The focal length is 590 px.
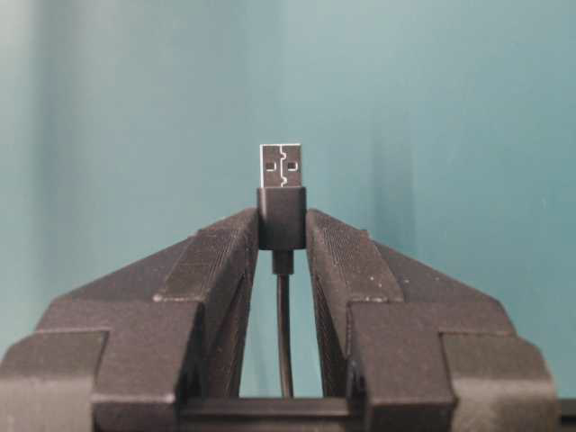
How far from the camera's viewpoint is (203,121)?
23.5 centimetres

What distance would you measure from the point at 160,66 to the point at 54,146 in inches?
2.18

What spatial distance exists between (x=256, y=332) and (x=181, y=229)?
0.165ft

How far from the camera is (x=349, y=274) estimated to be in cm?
9.9

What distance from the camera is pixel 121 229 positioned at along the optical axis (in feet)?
0.768

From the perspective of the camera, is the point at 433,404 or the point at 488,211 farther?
the point at 488,211

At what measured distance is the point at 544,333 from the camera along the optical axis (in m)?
0.206

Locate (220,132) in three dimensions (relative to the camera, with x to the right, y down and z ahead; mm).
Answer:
(-25, -36, 233)

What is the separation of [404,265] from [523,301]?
0.124m

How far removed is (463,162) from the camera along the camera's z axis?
0.712ft

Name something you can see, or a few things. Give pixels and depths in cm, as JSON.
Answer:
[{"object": "plug", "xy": [281, 180], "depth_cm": 16.1}]

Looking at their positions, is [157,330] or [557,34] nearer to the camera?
[157,330]

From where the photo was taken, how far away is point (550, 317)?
20.6cm

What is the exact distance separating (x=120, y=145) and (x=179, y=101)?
3.0 cm

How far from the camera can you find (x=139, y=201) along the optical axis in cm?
23.5

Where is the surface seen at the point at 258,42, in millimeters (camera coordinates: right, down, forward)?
(-11, -74, 237)

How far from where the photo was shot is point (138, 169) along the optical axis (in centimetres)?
23.7
